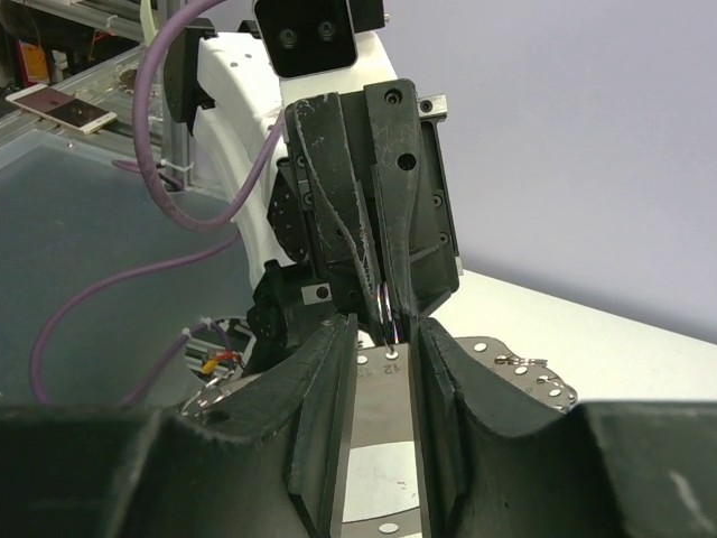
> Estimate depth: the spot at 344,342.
12.7 centimeters or so.
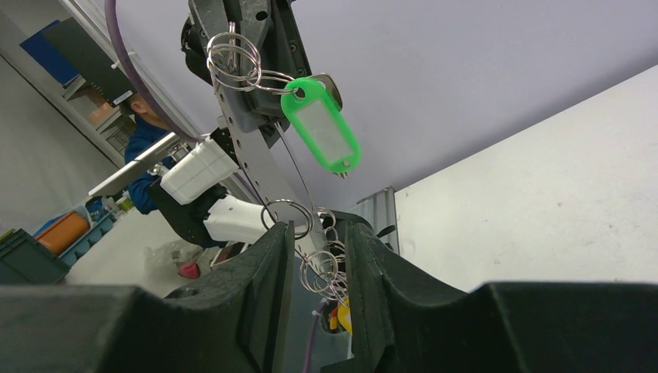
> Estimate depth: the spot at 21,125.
234.3 centimeters or so.
